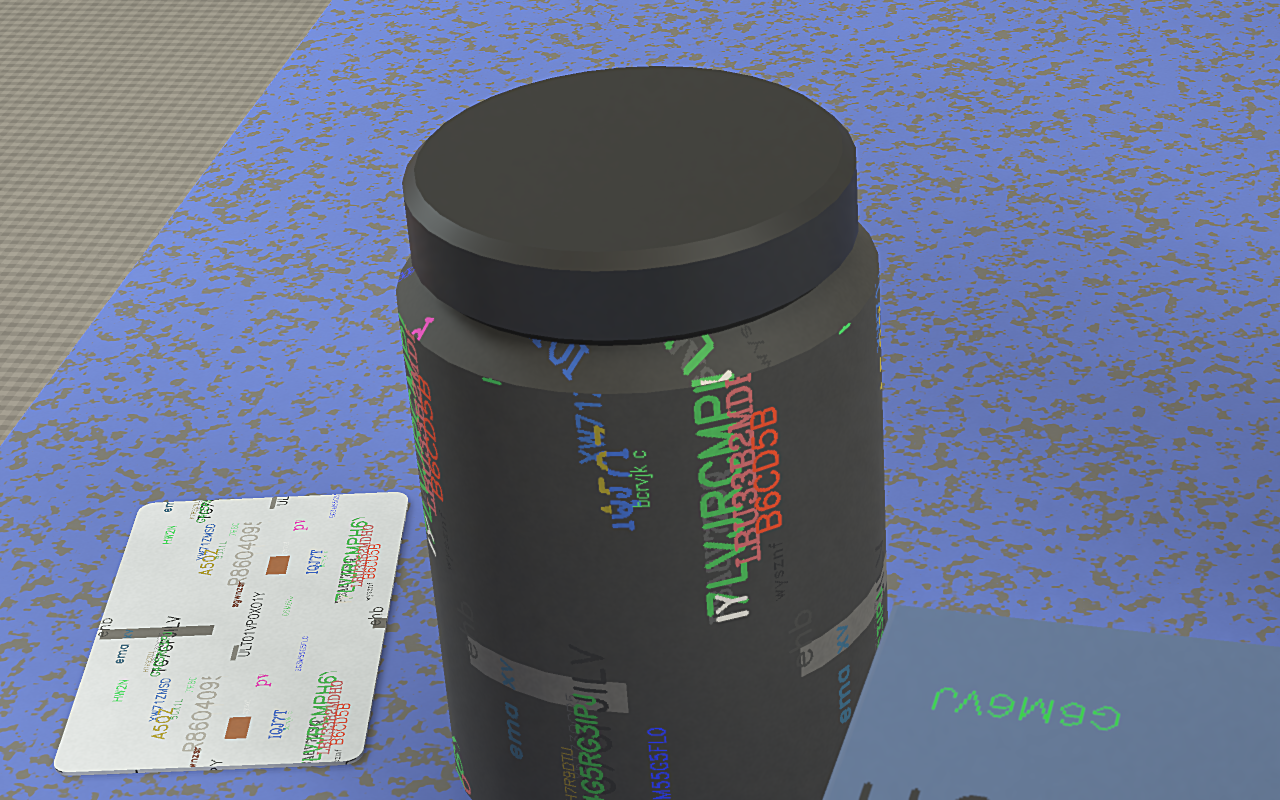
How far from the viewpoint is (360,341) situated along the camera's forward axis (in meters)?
0.595

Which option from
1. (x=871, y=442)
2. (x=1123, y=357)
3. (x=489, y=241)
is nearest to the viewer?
(x=489, y=241)

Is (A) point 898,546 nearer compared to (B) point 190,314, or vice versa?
(A) point 898,546

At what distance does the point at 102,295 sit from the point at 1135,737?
2095mm

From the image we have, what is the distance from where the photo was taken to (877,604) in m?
0.429

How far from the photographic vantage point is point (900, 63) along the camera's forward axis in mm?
705

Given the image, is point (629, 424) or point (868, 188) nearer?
point (629, 424)

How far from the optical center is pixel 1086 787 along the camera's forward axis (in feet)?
0.867

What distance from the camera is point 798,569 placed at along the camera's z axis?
405 millimetres

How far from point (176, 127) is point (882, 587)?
2232 millimetres

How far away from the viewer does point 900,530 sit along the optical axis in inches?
20.30

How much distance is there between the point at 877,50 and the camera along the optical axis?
71.3 centimetres

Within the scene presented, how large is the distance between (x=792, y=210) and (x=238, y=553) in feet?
0.589

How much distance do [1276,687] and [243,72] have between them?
97.99 inches

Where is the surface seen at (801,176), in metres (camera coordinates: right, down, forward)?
(0.023, -0.032, 0.392)

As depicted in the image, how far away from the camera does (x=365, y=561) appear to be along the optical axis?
1.697 ft

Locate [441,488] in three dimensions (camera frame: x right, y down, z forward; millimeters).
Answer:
(-30, 13, 410)
